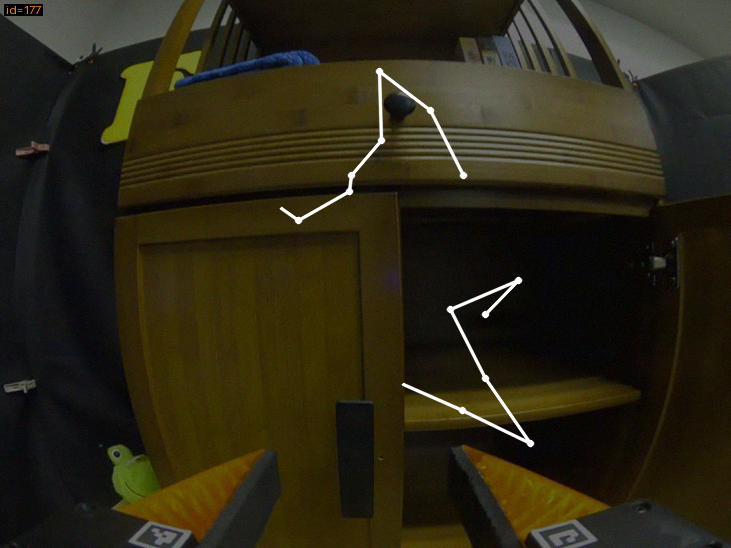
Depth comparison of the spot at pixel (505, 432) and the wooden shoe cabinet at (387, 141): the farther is the spot at pixel (505, 432).
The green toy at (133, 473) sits 39.4 cm from the camera.
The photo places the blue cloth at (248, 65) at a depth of 34.5 cm.
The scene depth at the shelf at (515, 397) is 32.7 cm.
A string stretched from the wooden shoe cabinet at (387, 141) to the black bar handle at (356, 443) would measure 28.7 cm.
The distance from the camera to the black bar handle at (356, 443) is 25.0 cm.
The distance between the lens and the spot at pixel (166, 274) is 29.6 cm.
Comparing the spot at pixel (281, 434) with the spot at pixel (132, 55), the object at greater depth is the spot at pixel (132, 55).
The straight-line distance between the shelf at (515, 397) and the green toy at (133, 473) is 57.5 cm.
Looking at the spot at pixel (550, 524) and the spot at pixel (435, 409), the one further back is the spot at pixel (435, 409).
